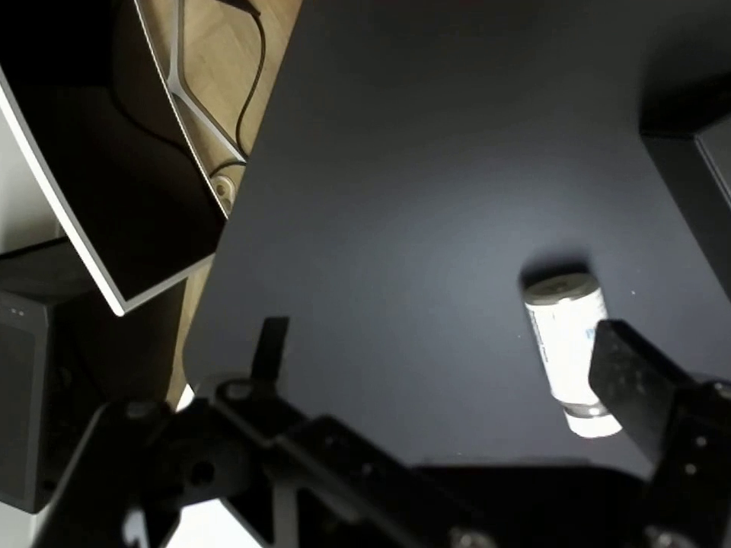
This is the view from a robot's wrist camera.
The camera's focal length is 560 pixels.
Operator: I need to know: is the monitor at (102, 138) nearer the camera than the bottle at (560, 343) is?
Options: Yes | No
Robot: No
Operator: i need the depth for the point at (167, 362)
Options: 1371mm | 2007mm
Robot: 1371mm
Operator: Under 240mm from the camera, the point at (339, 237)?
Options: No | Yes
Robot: No
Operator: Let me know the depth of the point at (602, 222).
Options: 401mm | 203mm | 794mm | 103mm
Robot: 401mm
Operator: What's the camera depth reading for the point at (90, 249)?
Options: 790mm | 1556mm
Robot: 790mm
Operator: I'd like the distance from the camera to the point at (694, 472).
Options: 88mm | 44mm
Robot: 88mm
